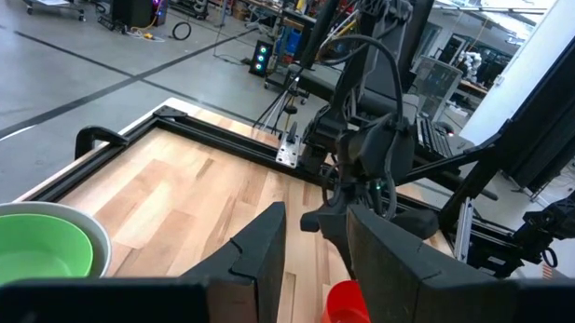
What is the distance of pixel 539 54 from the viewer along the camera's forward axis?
289.1 cm

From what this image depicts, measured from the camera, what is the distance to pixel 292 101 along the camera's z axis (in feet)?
4.09

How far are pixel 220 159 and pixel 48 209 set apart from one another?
361 mm

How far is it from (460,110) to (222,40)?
4.03 m

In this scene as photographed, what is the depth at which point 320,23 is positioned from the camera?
1.04 meters

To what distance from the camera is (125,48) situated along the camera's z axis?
346.4cm

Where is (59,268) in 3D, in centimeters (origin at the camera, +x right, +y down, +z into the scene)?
(-24.8, 11.6, 32.4)

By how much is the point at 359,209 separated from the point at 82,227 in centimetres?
34.3

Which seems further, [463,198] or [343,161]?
[463,198]

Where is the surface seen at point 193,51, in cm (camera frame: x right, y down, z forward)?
(-134.0, -156.4, 429.4)

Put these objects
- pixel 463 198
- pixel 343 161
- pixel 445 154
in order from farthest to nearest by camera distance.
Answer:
1. pixel 445 154
2. pixel 463 198
3. pixel 343 161

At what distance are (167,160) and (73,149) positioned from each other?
5.248ft

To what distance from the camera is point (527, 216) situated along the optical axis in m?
0.74

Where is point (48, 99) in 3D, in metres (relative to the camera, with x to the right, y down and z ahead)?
(-1.705, -0.446, 2.146)

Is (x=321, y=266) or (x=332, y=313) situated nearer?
(x=332, y=313)

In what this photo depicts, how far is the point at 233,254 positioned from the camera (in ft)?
0.22

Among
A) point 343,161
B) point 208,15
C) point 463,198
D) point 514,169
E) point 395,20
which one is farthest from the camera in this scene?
point 208,15

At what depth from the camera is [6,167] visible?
1530 millimetres

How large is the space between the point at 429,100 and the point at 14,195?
358.3 centimetres

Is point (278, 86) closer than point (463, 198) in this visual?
No

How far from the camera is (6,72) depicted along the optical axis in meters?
2.24

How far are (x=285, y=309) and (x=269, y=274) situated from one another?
1.246 feet

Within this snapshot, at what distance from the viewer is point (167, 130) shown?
0.68 metres
